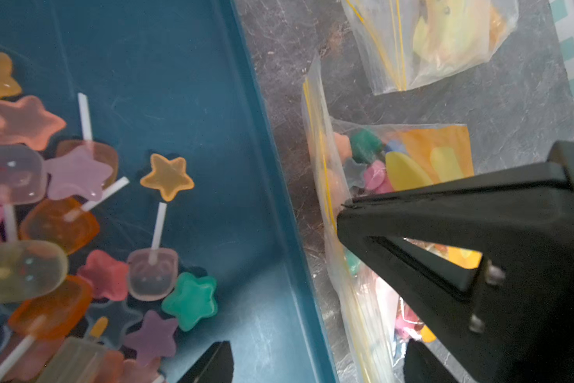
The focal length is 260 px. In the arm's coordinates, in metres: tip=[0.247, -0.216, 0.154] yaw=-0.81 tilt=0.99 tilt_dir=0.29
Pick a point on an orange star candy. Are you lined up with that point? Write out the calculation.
Orange star candy: pixel (170, 179)
Going straight down, the gripper lands at: (245, 342)
Offset right in the picture ≈ -0.054 m
Offset up in the picture ≈ 0.076 m
Picture right, in the arm's axes = (cos(yaw), sin(yaw)) = (cos(-0.81), sin(-0.81)) = (0.689, -0.724)
Picture up, in the arm's axes = (-sin(yaw), cos(yaw)) = (0.724, 0.689)
Move = offset right × picture right + offset up × picture up = -0.054 × (0.689, -0.724) + 0.076 × (0.724, 0.689) = (0.018, 0.091) m
New position = tip + move = (0.247, -0.216) + (0.018, 0.091) = (0.265, -0.125) m
Length of the move = √(0.018² + 0.091²) = 0.093 m
Lined up (within 0.02 m)? 0.093 ≥ 0.02, so no
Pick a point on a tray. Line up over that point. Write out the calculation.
Tray: pixel (144, 45)
Going straight down, the gripper lands at: (245, 342)
Offset right in the picture ≈ -0.079 m
Offset up in the picture ≈ 0.142 m
Picture right, in the arm's axes = (cos(yaw), sin(yaw)) = (cos(-0.81), sin(-0.81)) = (0.689, -0.724)
Picture up, in the arm's axes = (-sin(yaw), cos(yaw)) = (0.724, 0.689)
Move = offset right × picture right + offset up × picture up = -0.079 × (0.689, -0.724) + 0.142 × (0.724, 0.689) = (0.048, 0.155) m
New position = tip + move = (0.247, -0.216) + (0.048, 0.155) = (0.295, -0.061) m
Length of the move = √(0.048² + 0.155²) = 0.162 m
Lined up before moving (within 0.02 m)? 0.162 ≥ 0.02, so no
